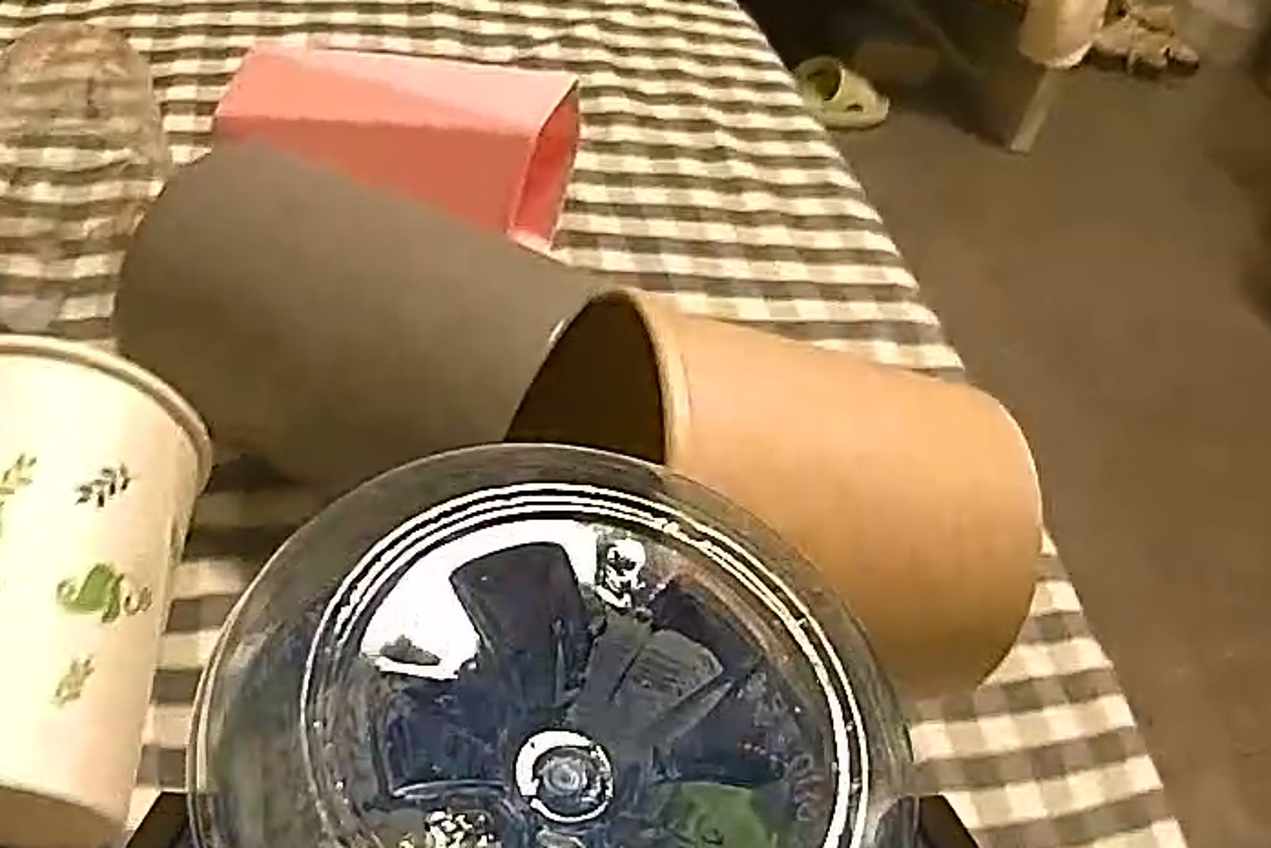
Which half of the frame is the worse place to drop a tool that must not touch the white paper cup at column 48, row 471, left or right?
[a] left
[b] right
a
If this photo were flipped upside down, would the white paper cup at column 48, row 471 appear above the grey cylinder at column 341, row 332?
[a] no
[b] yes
b
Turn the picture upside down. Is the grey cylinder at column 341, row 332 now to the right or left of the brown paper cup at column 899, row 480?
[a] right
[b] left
a
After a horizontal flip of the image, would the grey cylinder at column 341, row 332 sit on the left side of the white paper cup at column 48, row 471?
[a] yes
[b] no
a
